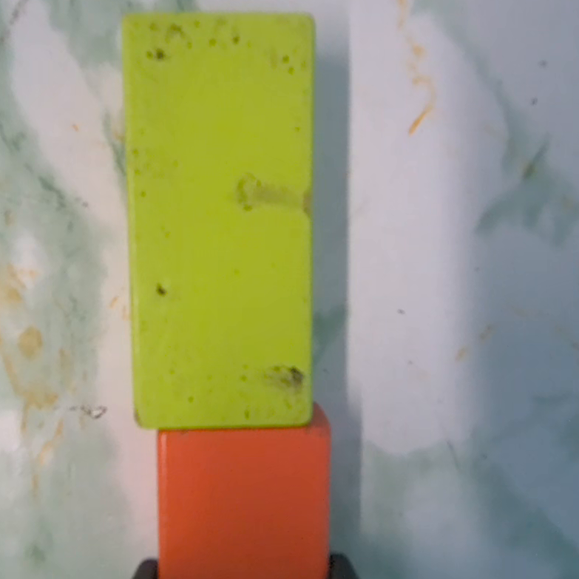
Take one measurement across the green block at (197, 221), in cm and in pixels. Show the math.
Actual size ≈ 2.8 cm
Edges: (129, 221), (310, 221)
Apparent size = 310 - 129 = 181 px
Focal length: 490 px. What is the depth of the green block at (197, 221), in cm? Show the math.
Distance = focal length × actual size / apparent size = 490 × 2.8 / 181 = 7.6 cm
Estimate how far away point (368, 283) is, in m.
0.095
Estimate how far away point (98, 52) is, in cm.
8.8
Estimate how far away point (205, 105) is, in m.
0.075
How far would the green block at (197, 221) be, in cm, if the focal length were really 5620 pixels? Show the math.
Distance = focal length × actual size / apparent size = 5620 × 2.8 / 181 = 86.9 cm
